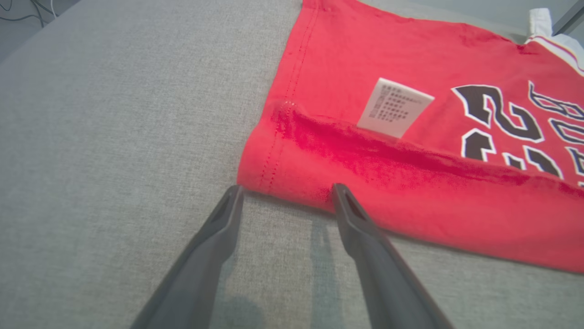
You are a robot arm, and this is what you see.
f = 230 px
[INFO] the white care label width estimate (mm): 27
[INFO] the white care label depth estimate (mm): 111
